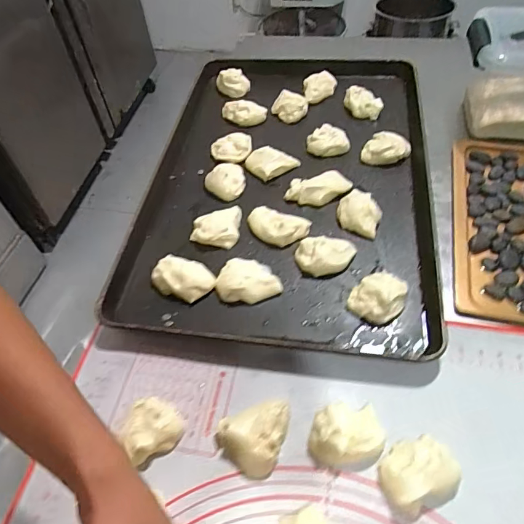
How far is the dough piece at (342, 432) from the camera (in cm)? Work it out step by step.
Edges: (308, 437), (385, 437)
Real size ≈ 7.4 cm
Size in the image = 385 - 308 = 77 px
Focal length ≈ 430 px
Distance = focal length * real size / size in the image = 430 * 7.4 / 77 = 41.3 cm
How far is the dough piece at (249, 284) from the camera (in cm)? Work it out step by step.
Edges: (215, 285), (283, 285)
Real size ≈ 8.6 cm
Size in the image = 283 - 215 = 68 px
Distance = focal length * real size / size in the image = 430 * 8.6 / 68 = 54.4 cm
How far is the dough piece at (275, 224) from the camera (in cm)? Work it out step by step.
Edges: (247, 218), (306, 236)
Real size ≈ 8.5 cm
Size in the image = sqrt((306 - 247)^2 + (236 - 218)^2) = 62 px
Distance = focal length * real size / size in the image = 430 * 8.5 / 62 = 59.0 cm
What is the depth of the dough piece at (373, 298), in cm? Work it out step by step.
Edges: (392, 274), (365, 321)
Real size ≈ 6.5 cm
Size in the image = sqrt((392 - 365)^2 + (321 - 274)^2) = 54 px
Distance = focal length * real size / size in the image = 430 * 6.5 / 54 = 51.8 cm
